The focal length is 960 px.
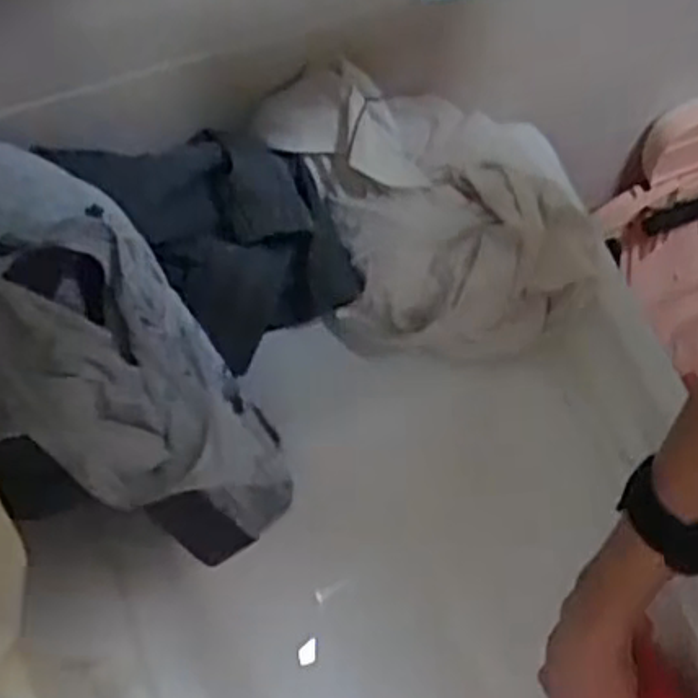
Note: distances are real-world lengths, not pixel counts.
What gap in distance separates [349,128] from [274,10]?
0.082m

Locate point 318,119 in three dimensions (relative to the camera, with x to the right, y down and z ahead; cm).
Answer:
(-1.7, -14.5, 63.2)

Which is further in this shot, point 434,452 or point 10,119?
point 434,452

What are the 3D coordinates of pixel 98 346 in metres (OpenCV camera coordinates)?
(-0.133, 0.000, 0.547)

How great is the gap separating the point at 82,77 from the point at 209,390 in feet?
0.606

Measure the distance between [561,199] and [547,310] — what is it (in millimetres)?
73

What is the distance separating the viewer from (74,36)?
53.8cm

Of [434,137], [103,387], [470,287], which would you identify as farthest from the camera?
[434,137]

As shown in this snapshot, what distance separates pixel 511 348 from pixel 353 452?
0.129 meters

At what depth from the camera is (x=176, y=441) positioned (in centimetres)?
56.9

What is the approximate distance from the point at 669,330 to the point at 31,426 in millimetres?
517

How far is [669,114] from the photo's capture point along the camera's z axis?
2.502ft

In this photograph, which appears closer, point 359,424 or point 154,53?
point 154,53

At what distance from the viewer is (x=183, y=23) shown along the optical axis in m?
0.545

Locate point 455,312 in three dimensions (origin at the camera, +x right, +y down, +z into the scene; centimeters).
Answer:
(6.9, -2.3, 61.5)

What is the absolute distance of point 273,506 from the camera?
630mm

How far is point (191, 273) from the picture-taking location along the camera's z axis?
62.2 cm

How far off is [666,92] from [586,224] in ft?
0.664

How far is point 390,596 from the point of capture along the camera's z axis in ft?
2.173

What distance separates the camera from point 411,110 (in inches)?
25.97

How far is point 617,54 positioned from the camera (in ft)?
2.279

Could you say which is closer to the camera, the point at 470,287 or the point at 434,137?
the point at 470,287

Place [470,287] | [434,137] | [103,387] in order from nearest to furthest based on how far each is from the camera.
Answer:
[103,387]
[470,287]
[434,137]
